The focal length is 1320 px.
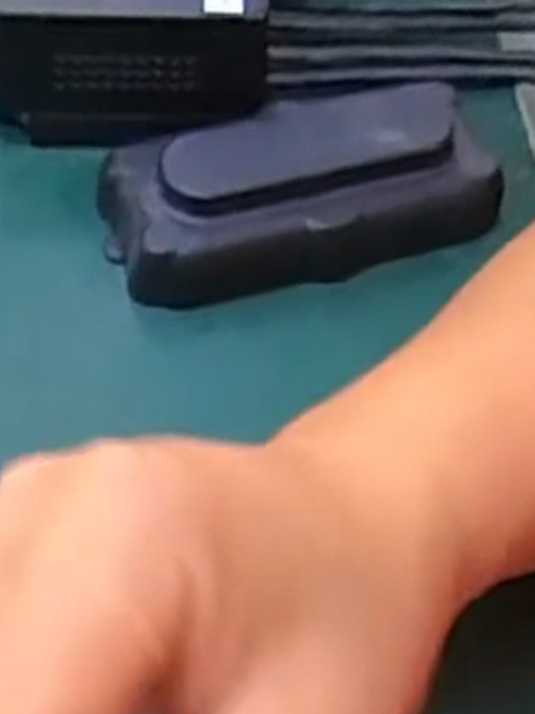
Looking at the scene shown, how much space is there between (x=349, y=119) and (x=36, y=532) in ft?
0.67

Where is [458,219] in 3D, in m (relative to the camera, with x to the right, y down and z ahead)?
(0.053, -0.038, 0.370)

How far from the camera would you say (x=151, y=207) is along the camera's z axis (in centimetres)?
35.3

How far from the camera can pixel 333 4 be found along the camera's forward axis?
16.19 inches

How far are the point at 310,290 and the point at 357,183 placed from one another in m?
0.03

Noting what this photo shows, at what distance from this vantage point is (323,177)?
0.35m

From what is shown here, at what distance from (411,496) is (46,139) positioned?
0.683 ft

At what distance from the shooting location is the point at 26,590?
183 millimetres

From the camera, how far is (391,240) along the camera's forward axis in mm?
364

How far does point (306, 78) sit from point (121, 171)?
2.82 inches

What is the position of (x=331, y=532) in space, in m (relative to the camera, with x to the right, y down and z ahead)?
(0.010, 0.027, 0.201)

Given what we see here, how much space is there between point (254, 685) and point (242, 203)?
0.18m

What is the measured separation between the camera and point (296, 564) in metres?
0.20

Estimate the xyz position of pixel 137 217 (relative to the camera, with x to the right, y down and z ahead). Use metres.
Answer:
(-0.035, -0.037, 0.352)

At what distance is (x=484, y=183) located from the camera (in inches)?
14.44

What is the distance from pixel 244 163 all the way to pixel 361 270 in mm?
46

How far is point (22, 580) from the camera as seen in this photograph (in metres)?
0.18

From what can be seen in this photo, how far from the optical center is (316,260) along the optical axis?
0.36 metres
